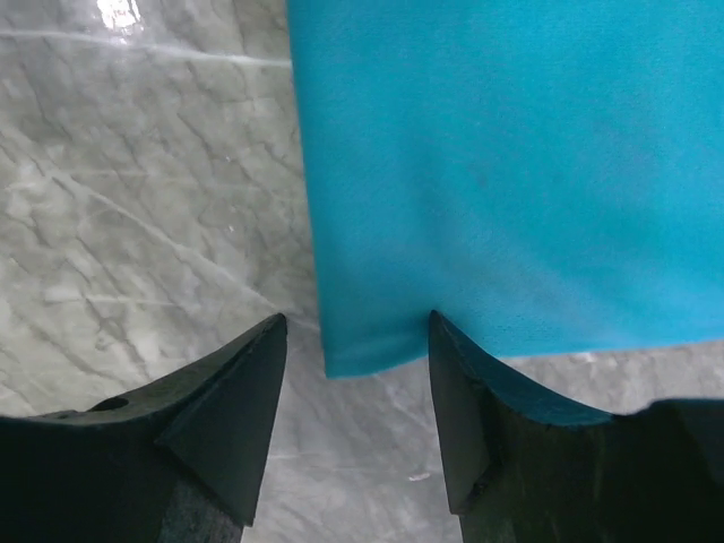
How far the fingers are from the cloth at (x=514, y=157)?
About 73 mm

